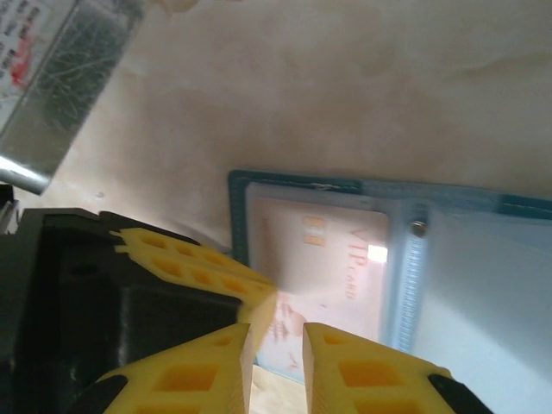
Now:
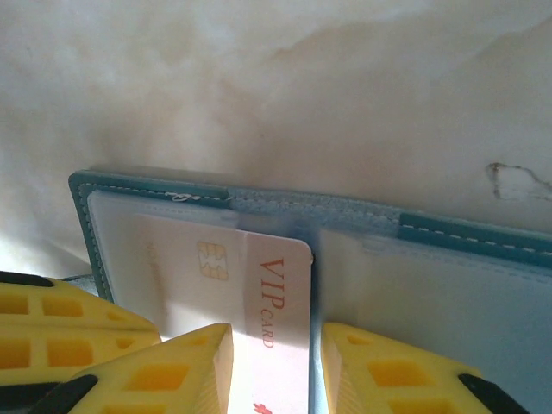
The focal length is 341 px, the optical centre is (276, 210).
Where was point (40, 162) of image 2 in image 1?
[220, 149]
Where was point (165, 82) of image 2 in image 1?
[360, 89]
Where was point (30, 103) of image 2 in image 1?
[227, 101]
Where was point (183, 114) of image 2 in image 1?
[370, 114]
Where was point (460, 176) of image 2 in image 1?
out of view
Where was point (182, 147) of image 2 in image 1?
[362, 139]
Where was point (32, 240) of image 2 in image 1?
[188, 214]
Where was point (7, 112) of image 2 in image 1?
[202, 108]
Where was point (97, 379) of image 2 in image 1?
on the gripper
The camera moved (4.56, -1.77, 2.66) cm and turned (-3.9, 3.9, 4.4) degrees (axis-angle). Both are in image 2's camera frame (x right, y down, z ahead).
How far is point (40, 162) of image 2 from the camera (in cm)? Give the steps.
Match in image 1: (220, 149)
Lens distortion: small
Without the rotation = (220, 149) rotated by (3.9, -3.9, -4.4) degrees = (189, 129)
Disparity in x = 189 - 40 = 149 px
Pixels from centre = 189 - 276 = -87 px
Depth = (focal length * move right - pixels from centre * move ahead) / disparity = (341 * 4.56 - (-87) * 2.66) / 149 = (1554.96 - (-231.42)) / 149 = 1786.38 / 149 = 12.0 cm
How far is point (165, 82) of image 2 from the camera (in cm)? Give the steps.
Match in image 1: (360, 89)
Lens distortion: small
Without the rotation = (360, 89) rotated by (3.9, -3.9, -4.4) degrees = (327, 59)
Disparity in x = 327 - 165 = 162 px
Pixels from centre = 327 - 276 = 51 px
Depth = (focal length * move right - pixels from centre * move ahead) / disparity = (341 * 4.56 - 51 * 2.66) / 162 = (1554.96 - 135.66) / 162 = 1419.3 / 162 = 8.8 cm
